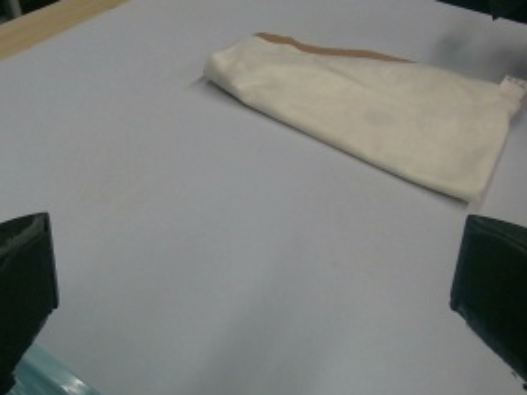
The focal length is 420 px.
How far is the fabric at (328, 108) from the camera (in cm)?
32.2
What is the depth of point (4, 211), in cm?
25.7
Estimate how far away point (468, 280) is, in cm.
8.3
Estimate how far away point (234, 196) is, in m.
0.276
